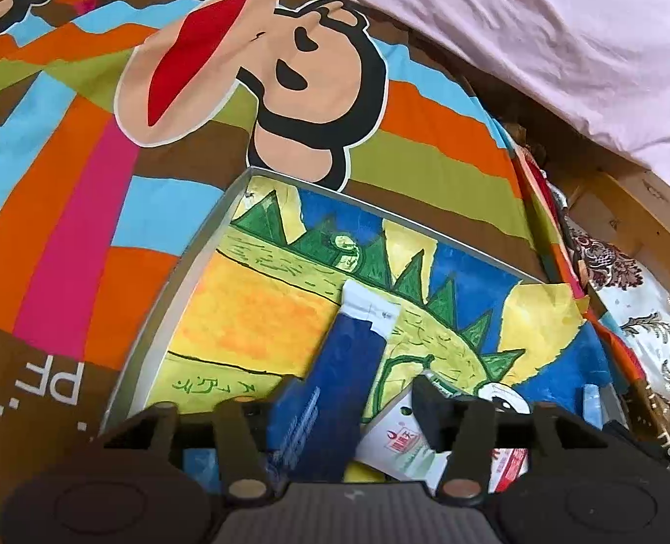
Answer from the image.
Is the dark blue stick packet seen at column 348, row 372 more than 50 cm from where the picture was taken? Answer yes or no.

no

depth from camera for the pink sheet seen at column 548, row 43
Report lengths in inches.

I'd say 16.8 in.

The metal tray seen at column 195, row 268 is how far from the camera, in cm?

That's 21.1 cm.

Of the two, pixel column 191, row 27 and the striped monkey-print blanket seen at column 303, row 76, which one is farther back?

Farther: the striped monkey-print blanket seen at column 303, row 76

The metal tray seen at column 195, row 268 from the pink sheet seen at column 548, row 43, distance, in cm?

Looks like 60.4 cm.

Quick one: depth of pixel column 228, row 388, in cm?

Roughly 18.0 cm from the viewpoint.

